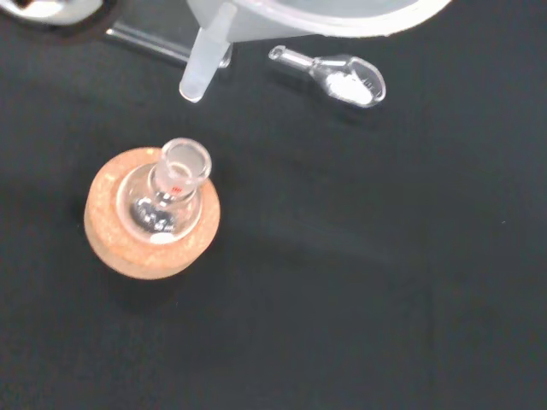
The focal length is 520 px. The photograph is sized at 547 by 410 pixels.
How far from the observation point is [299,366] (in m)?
0.349

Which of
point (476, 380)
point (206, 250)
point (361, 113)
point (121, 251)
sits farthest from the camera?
point (361, 113)

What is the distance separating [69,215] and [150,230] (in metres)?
0.058

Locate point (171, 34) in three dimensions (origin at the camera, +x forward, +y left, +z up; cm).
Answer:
(39.9, 7.9, 13.0)

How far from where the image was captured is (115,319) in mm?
311

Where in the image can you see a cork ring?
(104, 220)

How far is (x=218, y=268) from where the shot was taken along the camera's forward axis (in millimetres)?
349

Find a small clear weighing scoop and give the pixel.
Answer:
(338, 76)

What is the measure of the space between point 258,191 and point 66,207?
0.131 meters

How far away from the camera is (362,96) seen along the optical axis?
0.454 meters

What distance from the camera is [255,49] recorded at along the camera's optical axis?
428mm

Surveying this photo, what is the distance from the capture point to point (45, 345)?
0.291 metres

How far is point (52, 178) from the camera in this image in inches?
12.79

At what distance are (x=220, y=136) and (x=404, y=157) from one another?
0.169 m

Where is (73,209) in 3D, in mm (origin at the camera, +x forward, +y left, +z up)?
(324, 124, -2)

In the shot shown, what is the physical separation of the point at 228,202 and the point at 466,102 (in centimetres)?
28.3

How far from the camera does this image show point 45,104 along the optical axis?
1.114 feet

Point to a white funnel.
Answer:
(255,29)

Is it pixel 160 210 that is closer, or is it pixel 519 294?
pixel 160 210

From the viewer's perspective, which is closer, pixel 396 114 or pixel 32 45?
pixel 32 45

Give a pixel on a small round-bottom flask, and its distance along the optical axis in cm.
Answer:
(171,192), 28.4 cm
